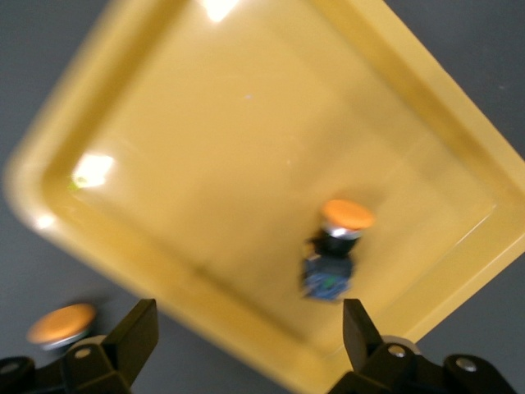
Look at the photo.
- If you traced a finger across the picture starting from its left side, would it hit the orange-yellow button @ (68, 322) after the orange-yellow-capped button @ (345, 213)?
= no
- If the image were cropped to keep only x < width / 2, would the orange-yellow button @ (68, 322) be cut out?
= no
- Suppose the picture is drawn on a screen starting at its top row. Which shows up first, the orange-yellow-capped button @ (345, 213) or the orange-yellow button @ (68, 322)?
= the orange-yellow-capped button
